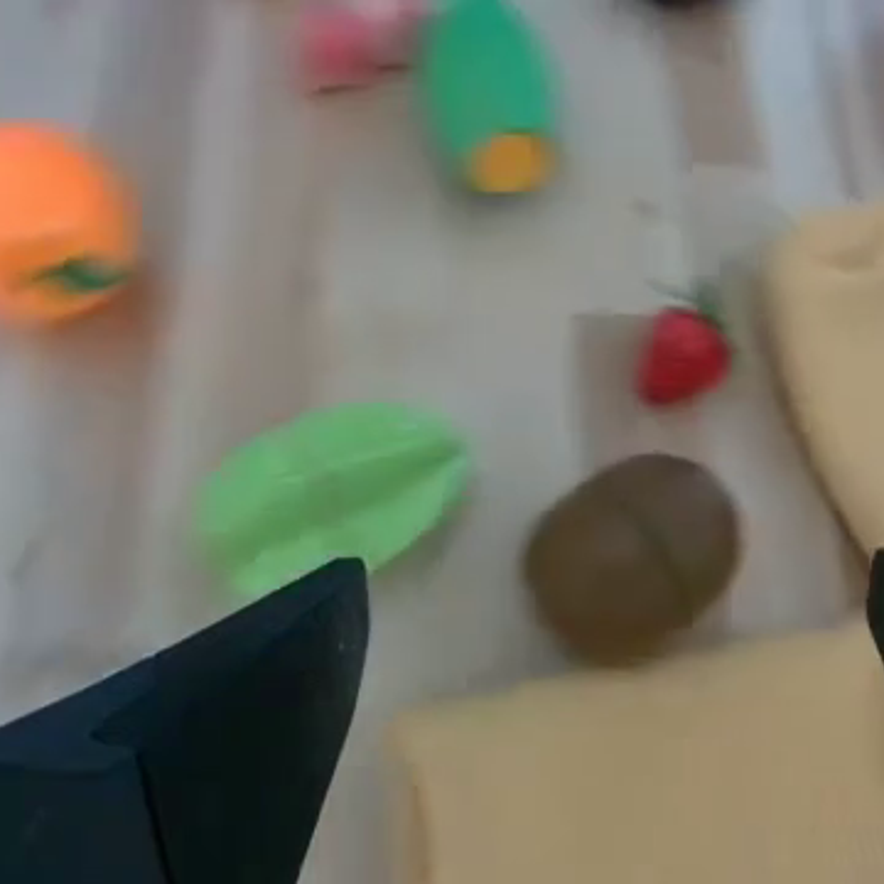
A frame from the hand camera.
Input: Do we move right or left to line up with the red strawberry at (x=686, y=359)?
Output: right
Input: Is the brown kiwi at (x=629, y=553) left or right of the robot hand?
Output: right
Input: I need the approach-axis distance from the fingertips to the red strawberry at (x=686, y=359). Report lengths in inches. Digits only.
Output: 6.4
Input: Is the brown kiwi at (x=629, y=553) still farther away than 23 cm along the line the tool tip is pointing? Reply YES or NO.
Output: NO
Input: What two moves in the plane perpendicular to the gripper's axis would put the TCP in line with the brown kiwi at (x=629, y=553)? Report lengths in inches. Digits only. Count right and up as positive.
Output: 0.5, -1.7
